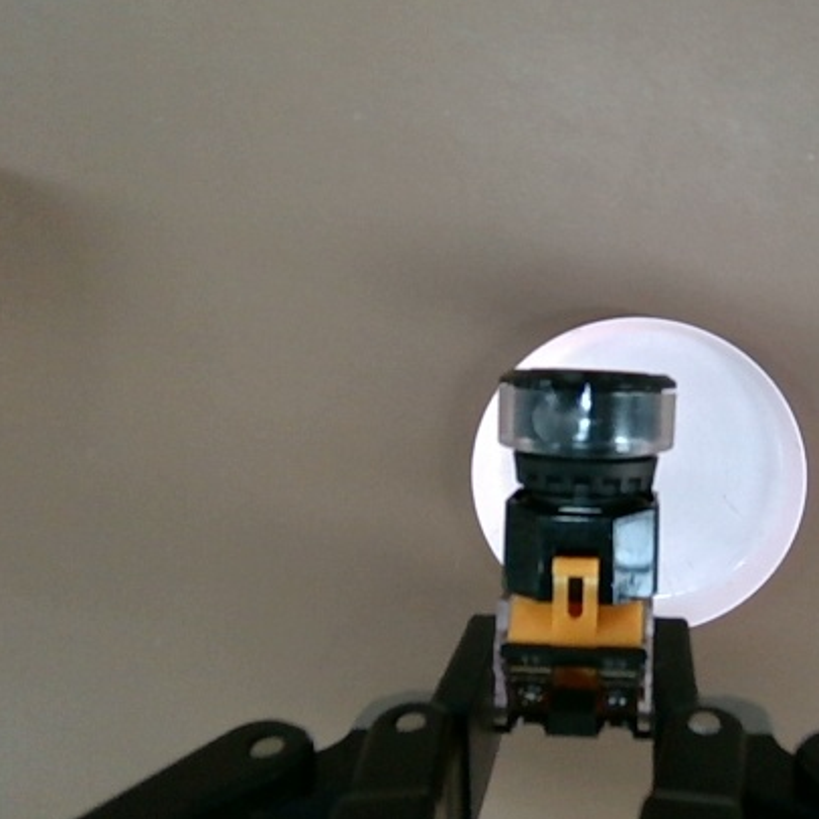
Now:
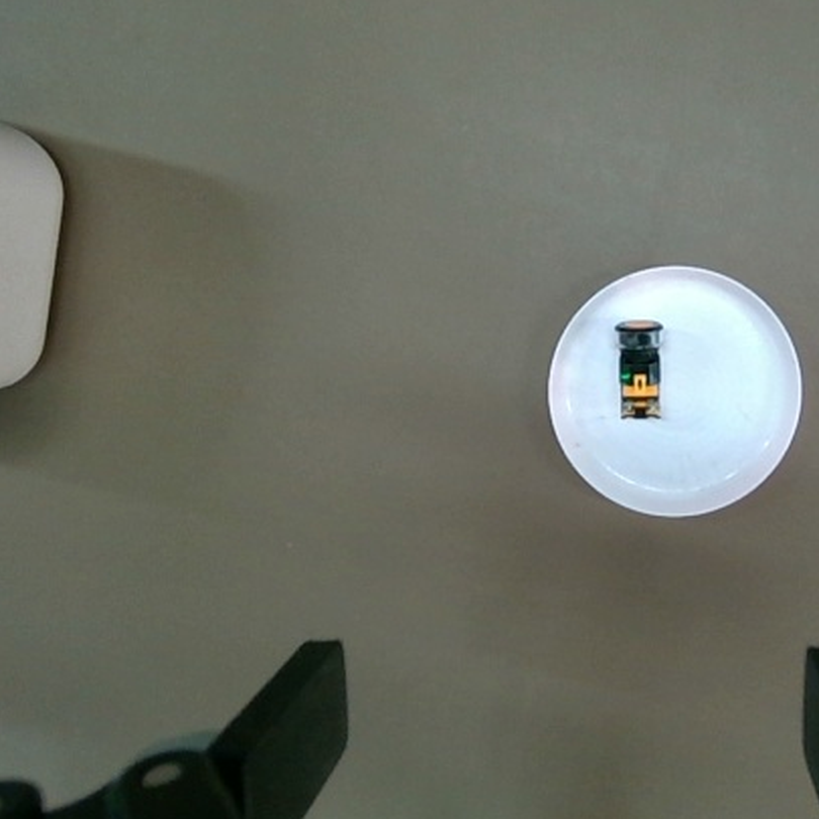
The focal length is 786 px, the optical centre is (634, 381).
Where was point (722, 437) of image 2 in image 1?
[701, 533]
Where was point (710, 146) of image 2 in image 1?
[694, 148]
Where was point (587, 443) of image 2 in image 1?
hidden
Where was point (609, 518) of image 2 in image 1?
hidden
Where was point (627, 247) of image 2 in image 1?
[579, 284]
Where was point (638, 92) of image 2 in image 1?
[594, 69]
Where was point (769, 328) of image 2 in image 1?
[766, 400]
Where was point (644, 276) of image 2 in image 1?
[597, 328]
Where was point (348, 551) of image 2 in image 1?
[230, 651]
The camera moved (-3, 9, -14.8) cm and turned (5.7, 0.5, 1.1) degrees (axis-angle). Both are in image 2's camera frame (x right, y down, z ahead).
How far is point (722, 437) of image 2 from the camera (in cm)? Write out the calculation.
Same point in image 1: (701, 533)
Lens distortion: small
Without the rotation = (701, 533) rotated by (-5.7, -0.5, -1.1) degrees = (699, 615)
Disparity in y = 615 - 437 = 178 px
Pixels from centre = 615 - 381 = 234 px
Depth = (focal length * move down - pixels from centre * move ahead) / disparity = (786 * 9 - 234 * (-14.8)) / 178 = (7074 - (-3463.2)) / 178 = 10537.2 / 178 = 59.2 cm
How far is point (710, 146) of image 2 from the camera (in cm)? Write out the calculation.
Same point in image 1: (694, 148)
Lens distortion: small
Without the rotation = (694, 148) rotated by (-5.7, -0.5, -1.1) degrees = (682, 230)
Disparity in y = 230 - 146 = 84 px
Pixels from centre = 230 - 381 = -151 px
Depth = (focal length * move down - pixels from centre * move ahead) / disparity = (786 * 9 - (-151) * (-14.8)) / 84 = (7074 - 2234.8) / 84 = 4839.2 / 84 = 57.6 cm
